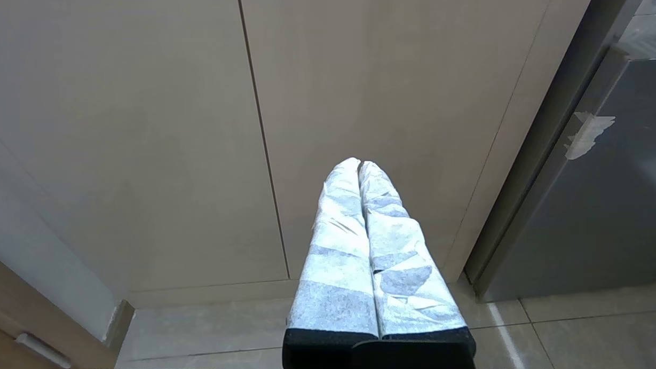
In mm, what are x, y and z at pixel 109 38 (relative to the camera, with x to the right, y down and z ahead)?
(-348, -233, 550)

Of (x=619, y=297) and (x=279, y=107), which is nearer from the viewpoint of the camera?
(x=279, y=107)

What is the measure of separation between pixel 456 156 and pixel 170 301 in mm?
999

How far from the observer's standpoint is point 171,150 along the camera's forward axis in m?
0.709

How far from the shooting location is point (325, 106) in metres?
0.652

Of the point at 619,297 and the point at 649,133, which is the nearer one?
the point at 649,133

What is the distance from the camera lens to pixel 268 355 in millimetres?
1027

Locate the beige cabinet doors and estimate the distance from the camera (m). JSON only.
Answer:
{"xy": [253, 128], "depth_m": 0.683}

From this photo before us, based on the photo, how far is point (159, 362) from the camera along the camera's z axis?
1034 mm

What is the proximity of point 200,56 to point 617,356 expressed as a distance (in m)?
1.281

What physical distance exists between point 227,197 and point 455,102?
21.07 inches

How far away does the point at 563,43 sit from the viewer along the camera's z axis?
60.3 cm

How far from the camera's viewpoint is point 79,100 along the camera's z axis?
62.0 centimetres

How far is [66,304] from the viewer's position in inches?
38.31

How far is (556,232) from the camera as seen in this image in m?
0.836

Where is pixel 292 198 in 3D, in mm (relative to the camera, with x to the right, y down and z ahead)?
(-83, 33, 808)

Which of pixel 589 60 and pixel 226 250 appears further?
pixel 226 250

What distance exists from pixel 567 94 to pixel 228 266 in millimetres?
921
